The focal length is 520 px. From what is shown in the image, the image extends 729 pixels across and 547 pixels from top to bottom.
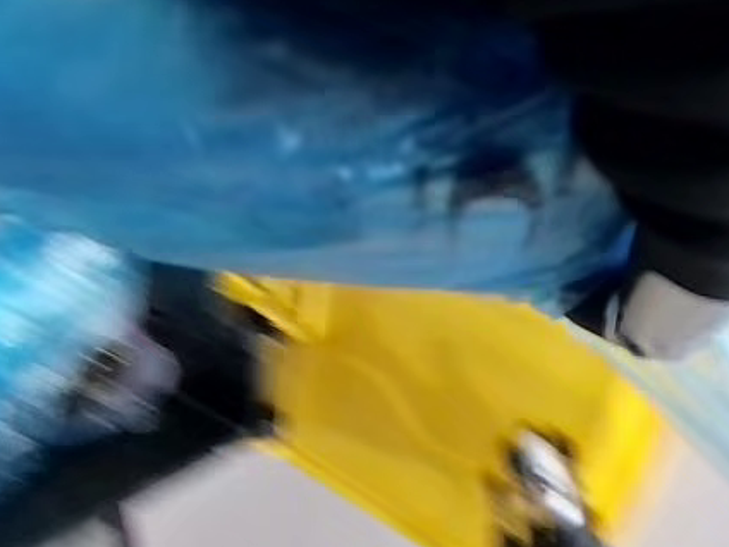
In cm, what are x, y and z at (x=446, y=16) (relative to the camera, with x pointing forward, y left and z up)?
(8.3, -1.3, 3.9)

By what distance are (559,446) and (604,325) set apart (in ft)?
0.63

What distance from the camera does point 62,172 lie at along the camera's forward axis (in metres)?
0.12

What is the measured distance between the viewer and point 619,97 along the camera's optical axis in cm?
6.3

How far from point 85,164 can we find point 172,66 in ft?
0.11

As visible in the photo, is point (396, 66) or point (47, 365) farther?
point (47, 365)

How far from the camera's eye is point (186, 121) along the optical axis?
0.11m

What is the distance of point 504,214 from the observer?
9.8cm

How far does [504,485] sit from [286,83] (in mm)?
282

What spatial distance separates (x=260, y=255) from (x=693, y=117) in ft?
0.30

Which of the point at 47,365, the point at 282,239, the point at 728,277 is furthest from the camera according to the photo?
the point at 47,365

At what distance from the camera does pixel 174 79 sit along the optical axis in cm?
10.0

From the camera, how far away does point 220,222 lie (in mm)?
119

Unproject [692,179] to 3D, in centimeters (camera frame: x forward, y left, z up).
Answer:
(6.4, -4.3, 1.2)

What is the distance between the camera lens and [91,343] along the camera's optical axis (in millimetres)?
420

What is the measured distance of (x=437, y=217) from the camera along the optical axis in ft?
0.34

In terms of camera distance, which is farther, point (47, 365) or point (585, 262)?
point (47, 365)

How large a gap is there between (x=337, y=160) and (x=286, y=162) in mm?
11

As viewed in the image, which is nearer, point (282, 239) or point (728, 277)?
point (728, 277)

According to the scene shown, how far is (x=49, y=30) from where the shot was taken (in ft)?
0.33

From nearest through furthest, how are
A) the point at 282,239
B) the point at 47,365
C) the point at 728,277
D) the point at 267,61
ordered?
the point at 728,277 → the point at 267,61 → the point at 282,239 → the point at 47,365

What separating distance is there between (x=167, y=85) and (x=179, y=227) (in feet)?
0.11

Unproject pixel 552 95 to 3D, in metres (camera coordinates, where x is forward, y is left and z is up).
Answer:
(0.091, -0.034, 0.031)
